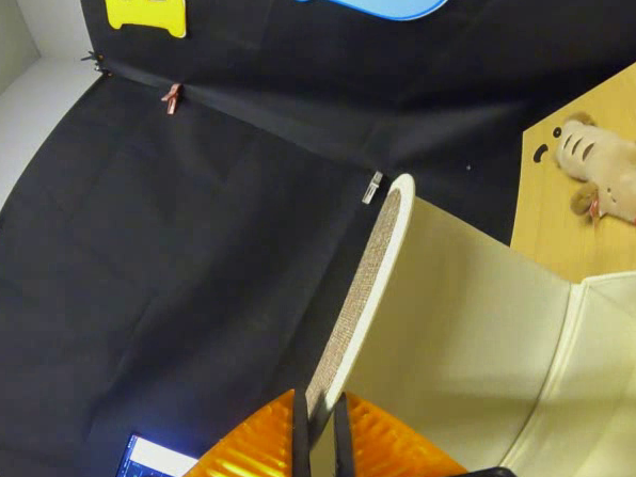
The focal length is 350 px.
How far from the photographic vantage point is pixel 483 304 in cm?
17.8

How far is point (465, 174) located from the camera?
921mm

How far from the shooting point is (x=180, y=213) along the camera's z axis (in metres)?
0.890

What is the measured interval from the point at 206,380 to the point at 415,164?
33.82 inches

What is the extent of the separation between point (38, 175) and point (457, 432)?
126.7 cm

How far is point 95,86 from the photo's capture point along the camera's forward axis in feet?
3.277

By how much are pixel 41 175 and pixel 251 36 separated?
81.4 centimetres

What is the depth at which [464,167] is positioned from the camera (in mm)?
911

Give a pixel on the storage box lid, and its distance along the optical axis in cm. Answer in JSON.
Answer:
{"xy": [451, 333], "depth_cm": 16.9}

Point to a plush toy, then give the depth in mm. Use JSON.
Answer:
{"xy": [611, 173], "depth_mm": 317}

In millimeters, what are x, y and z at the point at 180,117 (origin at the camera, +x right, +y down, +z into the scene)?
(-434, -442, 992)

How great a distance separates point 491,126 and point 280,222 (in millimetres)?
626

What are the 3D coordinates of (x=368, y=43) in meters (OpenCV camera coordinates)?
(0.109, -0.496, 0.655)

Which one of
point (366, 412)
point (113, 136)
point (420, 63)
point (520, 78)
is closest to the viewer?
point (366, 412)

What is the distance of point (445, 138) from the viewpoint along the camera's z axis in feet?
2.810

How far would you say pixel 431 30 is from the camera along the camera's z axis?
557 mm

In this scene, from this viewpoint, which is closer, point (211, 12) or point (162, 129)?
point (211, 12)

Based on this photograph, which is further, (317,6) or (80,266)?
(80,266)

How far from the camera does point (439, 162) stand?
925 millimetres
